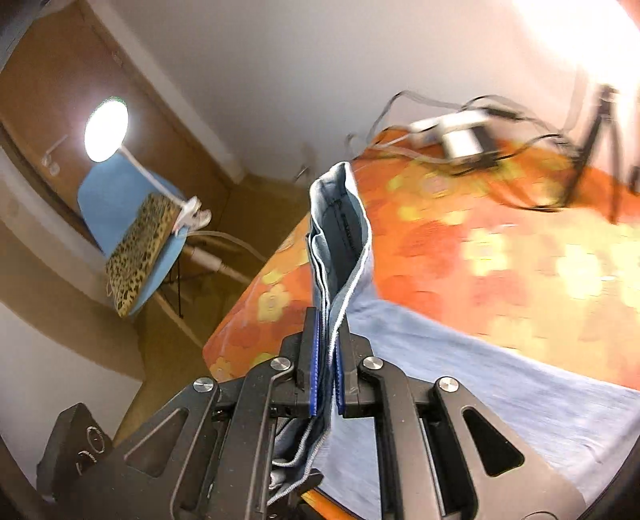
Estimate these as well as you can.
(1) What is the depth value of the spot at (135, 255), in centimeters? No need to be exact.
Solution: Around 60 cm.
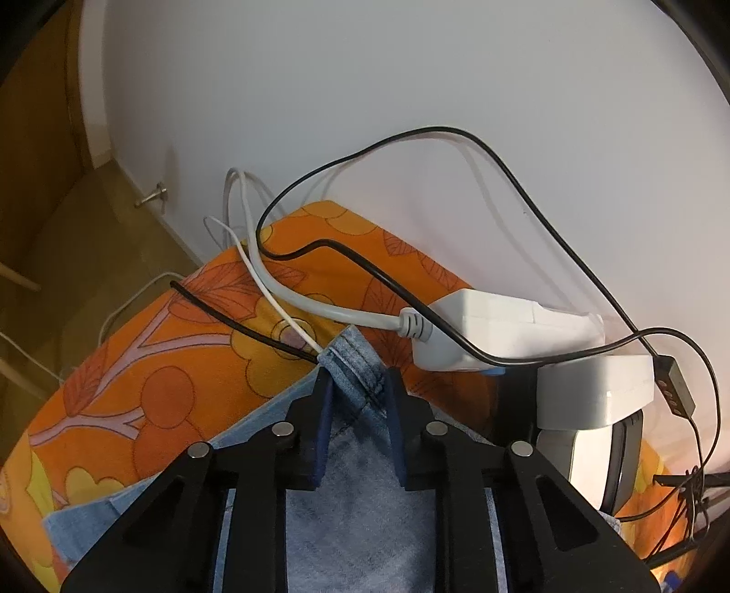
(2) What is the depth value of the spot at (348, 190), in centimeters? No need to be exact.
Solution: Around 21 cm.
